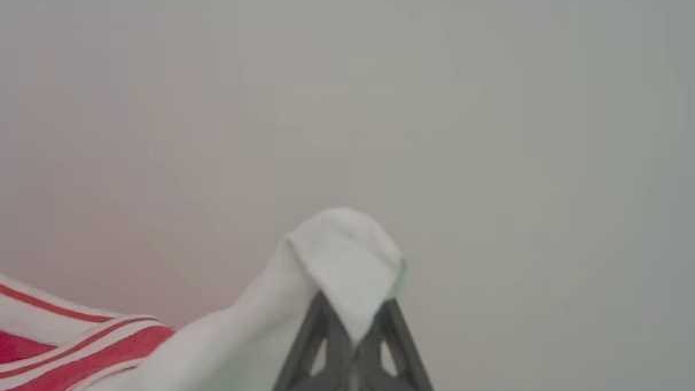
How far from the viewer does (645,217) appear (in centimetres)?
21.5

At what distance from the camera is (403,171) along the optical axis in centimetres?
23.9

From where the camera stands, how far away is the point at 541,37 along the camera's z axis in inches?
8.22

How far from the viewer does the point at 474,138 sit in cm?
22.6

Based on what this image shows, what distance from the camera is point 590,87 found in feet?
0.685

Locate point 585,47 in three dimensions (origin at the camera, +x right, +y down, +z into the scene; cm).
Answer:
(8.6, -5.3, 20.6)

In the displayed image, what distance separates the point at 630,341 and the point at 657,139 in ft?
0.285

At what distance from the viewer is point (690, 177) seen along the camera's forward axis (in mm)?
207

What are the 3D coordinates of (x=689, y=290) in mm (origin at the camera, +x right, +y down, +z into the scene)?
(133, 37, 219)

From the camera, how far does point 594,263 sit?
228 millimetres

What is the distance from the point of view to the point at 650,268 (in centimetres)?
22.1

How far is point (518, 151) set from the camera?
8.76 inches

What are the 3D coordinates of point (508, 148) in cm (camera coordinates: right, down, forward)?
(6.3, -1.8, 22.3)

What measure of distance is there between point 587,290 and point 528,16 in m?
0.113
